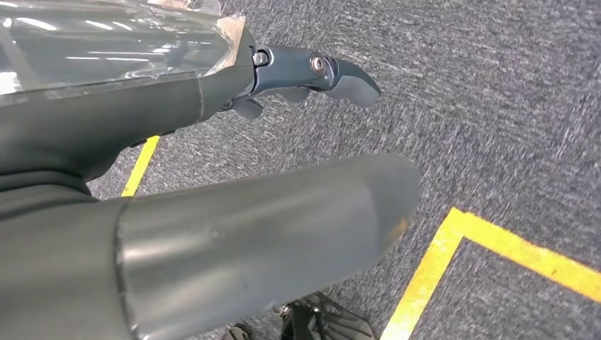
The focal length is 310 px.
Looking through the camera, the point at column 540, row 311 is about 17.2 inches away.
The distance separating the point at column 457, row 111 and the point at column 430, row 94 is roughly 2.1 inches.
The distance from the camera to the point at column 586, row 274 is 16.8 inches.
The point at column 565, row 240 sits 17.2 inches from the camera.
From the lens, the point at column 430, row 94 is about 20.4 inches away.
The point at column 457, row 111 has a depth from the camera of 19.7 inches.
